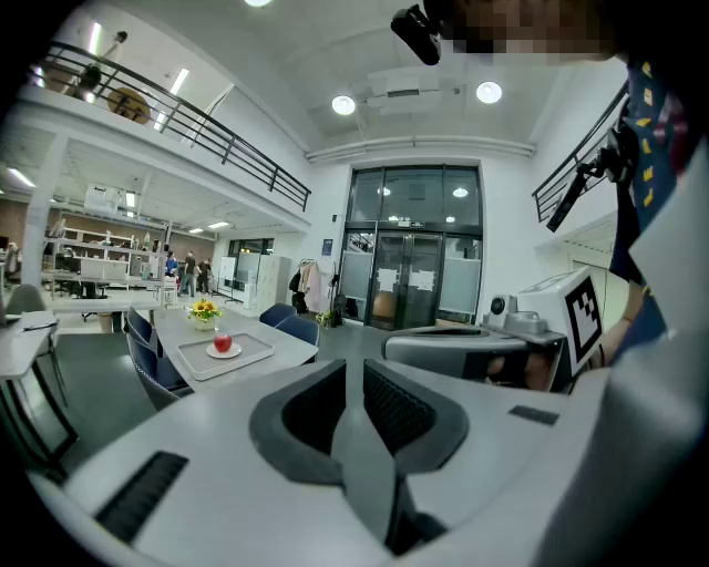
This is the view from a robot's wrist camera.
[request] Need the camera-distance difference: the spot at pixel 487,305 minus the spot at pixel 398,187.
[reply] -1.4 m
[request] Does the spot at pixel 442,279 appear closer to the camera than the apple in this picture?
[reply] nope
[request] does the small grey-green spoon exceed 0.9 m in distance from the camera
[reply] I don't see the small grey-green spoon anywhere in the frame.
